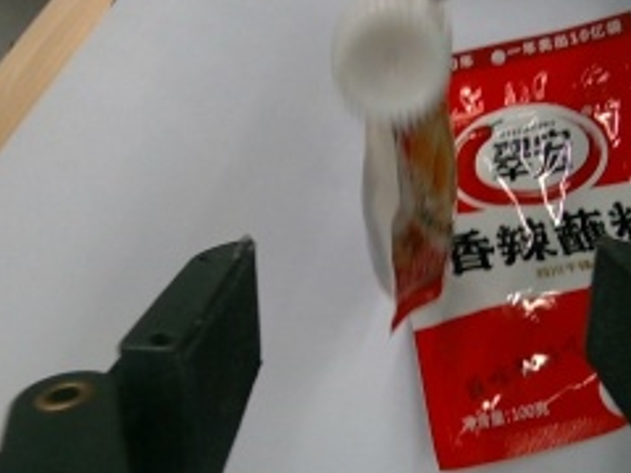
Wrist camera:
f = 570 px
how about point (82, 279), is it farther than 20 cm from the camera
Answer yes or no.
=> yes
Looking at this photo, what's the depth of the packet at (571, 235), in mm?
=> 271 mm
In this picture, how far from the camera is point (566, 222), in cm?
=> 27.5 cm
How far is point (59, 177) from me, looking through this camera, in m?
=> 0.381 m
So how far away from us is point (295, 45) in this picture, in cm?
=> 38.4 cm
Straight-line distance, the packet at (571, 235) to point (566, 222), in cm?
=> 0.8 cm
